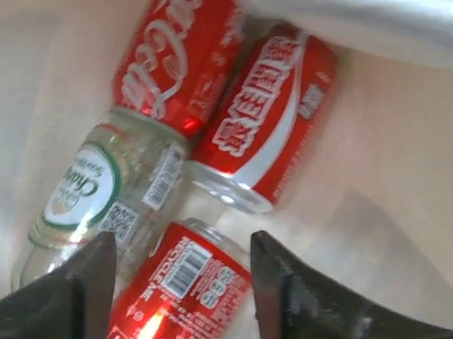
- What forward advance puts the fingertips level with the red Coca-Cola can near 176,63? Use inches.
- Approx. 5.6 in.
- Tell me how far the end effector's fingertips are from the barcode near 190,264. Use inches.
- 4.4 in in a straight line.
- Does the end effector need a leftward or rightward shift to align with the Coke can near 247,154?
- Easy: right.
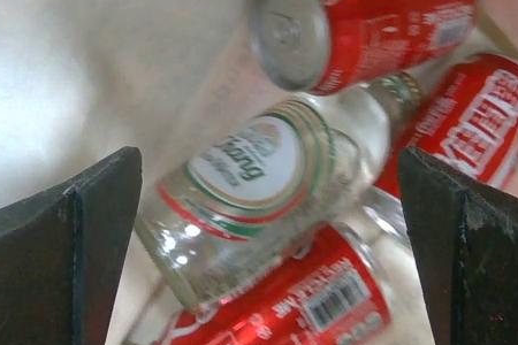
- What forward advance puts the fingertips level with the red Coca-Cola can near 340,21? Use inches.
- Approx. 2.5 in.
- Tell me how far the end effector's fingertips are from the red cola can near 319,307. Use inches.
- 3.9 in in a straight line.
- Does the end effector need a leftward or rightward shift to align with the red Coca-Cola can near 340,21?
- Easy: right.
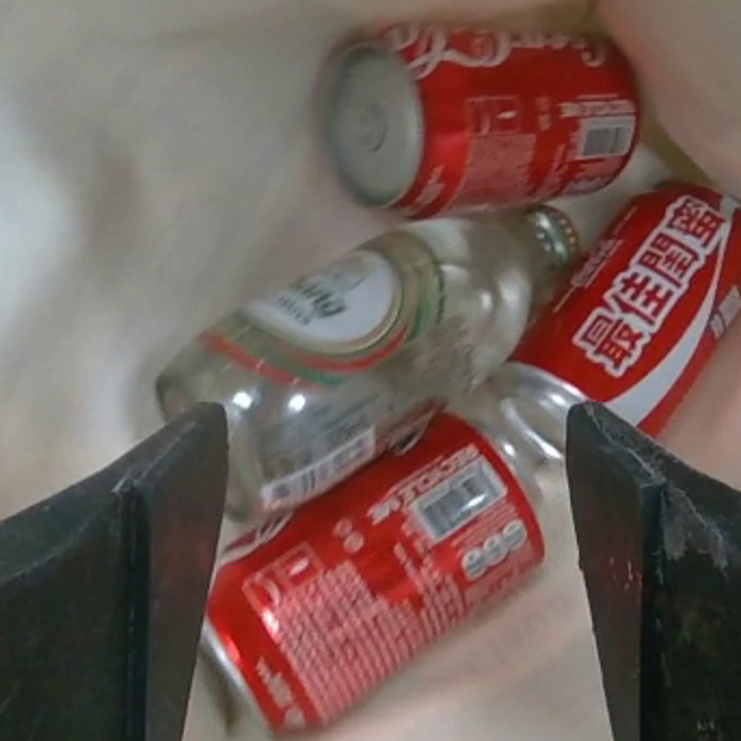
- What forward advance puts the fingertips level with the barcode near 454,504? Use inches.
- Approx. 1.7 in.
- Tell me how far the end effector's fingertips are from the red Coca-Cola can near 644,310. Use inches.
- 7.3 in in a straight line.
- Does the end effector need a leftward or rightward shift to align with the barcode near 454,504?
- Easy: right.
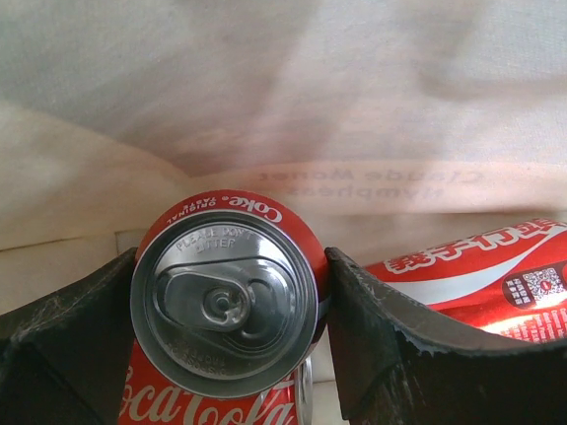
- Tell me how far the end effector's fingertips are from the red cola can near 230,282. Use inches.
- 1.5 in in a straight line.
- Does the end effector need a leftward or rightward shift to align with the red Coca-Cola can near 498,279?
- Easy: right.
